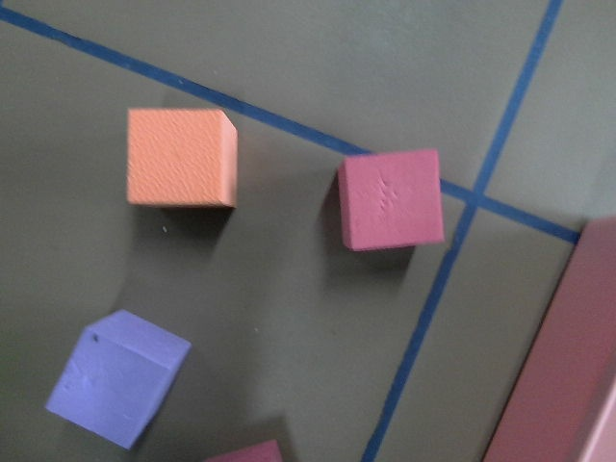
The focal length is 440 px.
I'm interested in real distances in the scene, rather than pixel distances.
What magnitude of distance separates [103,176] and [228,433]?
0.726 ft

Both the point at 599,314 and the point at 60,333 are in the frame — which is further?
the point at 60,333

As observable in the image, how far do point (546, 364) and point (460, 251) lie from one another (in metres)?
0.100

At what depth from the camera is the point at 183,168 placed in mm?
283

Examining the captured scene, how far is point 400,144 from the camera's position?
0.344m

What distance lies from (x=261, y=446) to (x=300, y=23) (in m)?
0.327

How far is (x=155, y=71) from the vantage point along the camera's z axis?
1.118 ft

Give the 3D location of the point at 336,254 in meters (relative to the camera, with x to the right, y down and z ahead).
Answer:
(0.021, 0.019, 0.345)

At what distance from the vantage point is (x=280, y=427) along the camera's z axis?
347mm

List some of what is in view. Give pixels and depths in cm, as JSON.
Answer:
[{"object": "maroon cube", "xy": [390, 199], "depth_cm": 28.7}]

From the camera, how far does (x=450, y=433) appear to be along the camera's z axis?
34.9 centimetres

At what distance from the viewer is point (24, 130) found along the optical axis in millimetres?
340

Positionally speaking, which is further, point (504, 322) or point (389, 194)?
point (504, 322)

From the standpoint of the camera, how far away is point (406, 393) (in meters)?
0.348

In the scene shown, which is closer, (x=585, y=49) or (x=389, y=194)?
(x=389, y=194)

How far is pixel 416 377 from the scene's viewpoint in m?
0.348

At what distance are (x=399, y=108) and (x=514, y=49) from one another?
0.100 meters

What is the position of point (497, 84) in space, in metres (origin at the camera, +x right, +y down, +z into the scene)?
(0.146, -0.113, 0.345)
